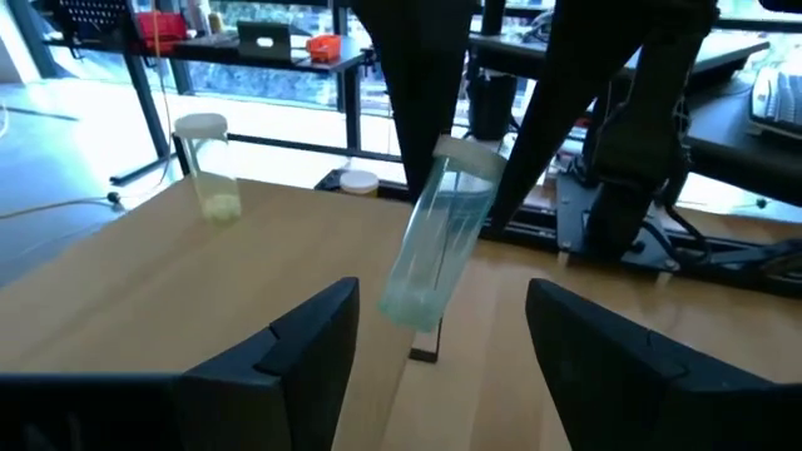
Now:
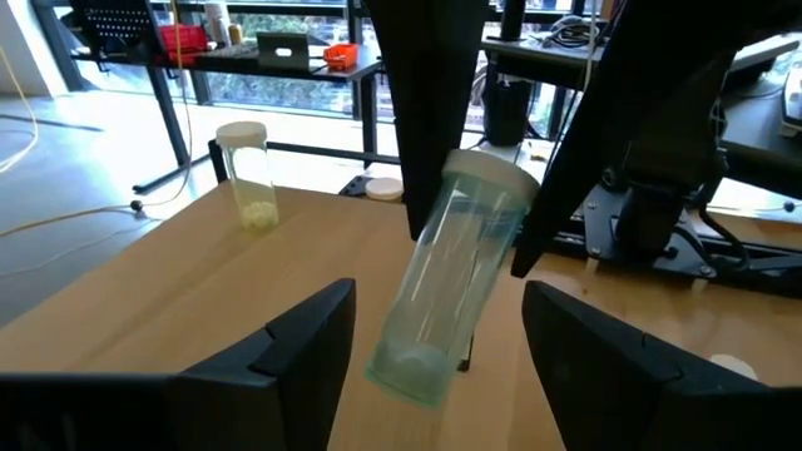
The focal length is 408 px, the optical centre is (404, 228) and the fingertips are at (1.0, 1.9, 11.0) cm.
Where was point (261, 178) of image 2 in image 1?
[224, 171]
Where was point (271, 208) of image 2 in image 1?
[233, 201]
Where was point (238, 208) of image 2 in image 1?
[200, 201]
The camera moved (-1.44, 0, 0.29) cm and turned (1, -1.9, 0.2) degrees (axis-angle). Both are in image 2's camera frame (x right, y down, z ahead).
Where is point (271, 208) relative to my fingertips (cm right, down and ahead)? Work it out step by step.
Match in image 1: (233, 201)
Lens distortion: small
Without the rotation = (233, 201) rotated by (-1, 1.9, -0.2) degrees = (249, 209)
Parallax in x = 249 - 271 = -22 px
Pixels from centre = 249 - 404 = -155 px
Depth = (focal length * move right - pixels from centre * move ahead) / parallax = (408 * (-1.44) - (-155) * 0.29) / (-22) = (-587.52 - (-44.95)) / (-22) = -542.57 / (-22) = 24.7 cm
Right of the camera = (x - centre x) * depth / focal length = (271 - 404) * 24.7 / 408 = -8.1 cm
Down from the camera = (y - centre y) * depth / focal length = (208 - 228) * 24.7 / 408 = -1.2 cm
Offset = (right, down, depth) - fingertips = (-8.1, -1.2, 24.7) - (1.0, 1.9, 11.0) = (-9.1, -3.1, 13.7) cm
Between the fingers? no
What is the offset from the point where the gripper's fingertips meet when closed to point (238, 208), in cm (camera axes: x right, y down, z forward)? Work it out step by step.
Match in image 1: (200, 201)
Lens distortion: small
Without the rotation = (200, 201) rotated by (-1, 1.9, -0.2) degrees = (217, 209)
Parallax in x = 217 - 238 = -21 px
Pixels from centre = 217 - 404 = -187 px
Depth = (focal length * move right - pixels from centre * move ahead) / parallax = (408 * (-1.44) - (-187) * 0.29) / (-21) = (-587.52 - (-54.23)) / (-21) = -533.29 / (-21) = 25.4 cm
Right of the camera = (x - centre x) * depth / focal length = (238 - 404) * 25.4 / 408 = -10.3 cm
Down from the camera = (y - centre y) * depth / focal length = (208 - 228) * 25.4 / 408 = -1.2 cm
Offset = (right, down, depth) - fingertips = (-10.3, -1.2, 25.4) - (1.0, 1.9, 11.0) = (-11.3, -3.1, 14.4) cm
Between the fingers? no
